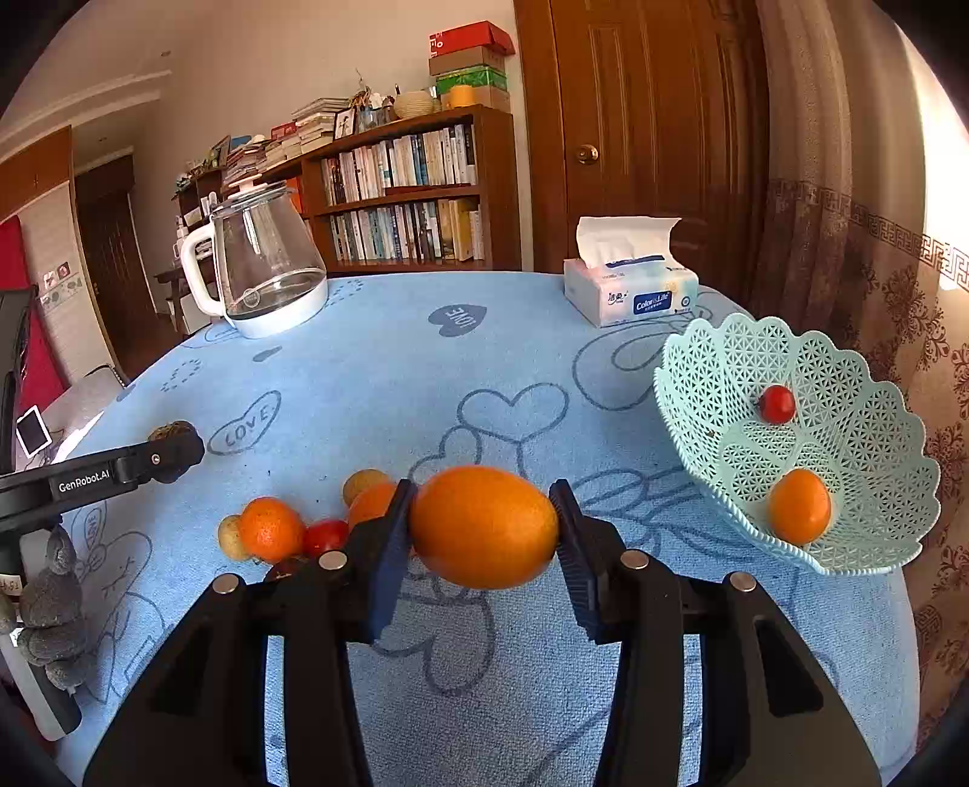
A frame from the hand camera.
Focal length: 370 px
Q: Would a 6 cm slot accommodate the orange widthwise? (yes/no)
A: yes
Q: Find which of the yellowish round fruit at (230, 538) and the orange lies farther from the camera.
A: the yellowish round fruit
Q: Please estimate how far the yellowish round fruit at (230, 538) lies from the tissue box at (630, 289).
A: 37.1 cm
Q: Now find how far the red tomato at (325, 536) is from the bookshelf at (412, 200).
A: 126.2 cm
Q: Where along the depth axis is the wooden door, counting from the camera?
A: 83.3 cm
Q: Depth comparison between the red tomato and the small red fruit at (777, 404): which is farther?
A: the small red fruit
